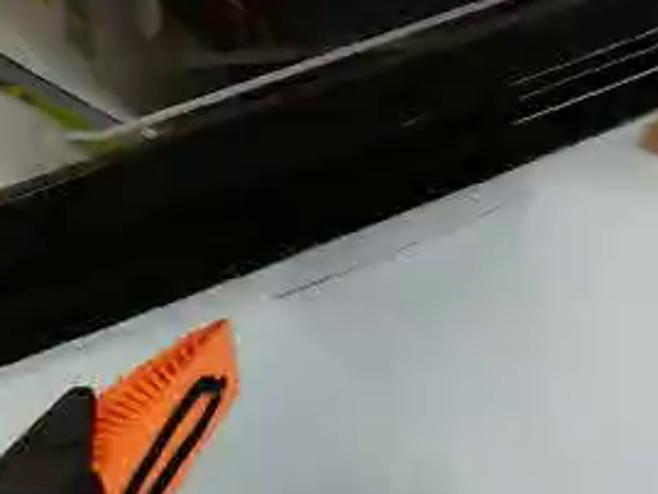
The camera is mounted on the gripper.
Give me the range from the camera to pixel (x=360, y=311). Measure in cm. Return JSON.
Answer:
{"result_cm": 93.3}
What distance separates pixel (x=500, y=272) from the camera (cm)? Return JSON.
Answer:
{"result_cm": 92.8}
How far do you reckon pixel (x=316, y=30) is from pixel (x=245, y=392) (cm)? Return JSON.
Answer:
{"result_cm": 59.0}
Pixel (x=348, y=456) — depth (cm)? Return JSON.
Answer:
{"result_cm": 93.0}
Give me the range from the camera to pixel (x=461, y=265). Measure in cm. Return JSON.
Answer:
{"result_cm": 93.0}
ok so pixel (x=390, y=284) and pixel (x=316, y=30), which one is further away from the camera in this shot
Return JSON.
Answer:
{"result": "pixel (x=390, y=284)"}
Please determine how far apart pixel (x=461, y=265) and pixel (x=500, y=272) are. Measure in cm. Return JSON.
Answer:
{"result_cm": 6.7}
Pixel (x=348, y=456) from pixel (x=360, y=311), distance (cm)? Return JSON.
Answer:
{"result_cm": 21.8}
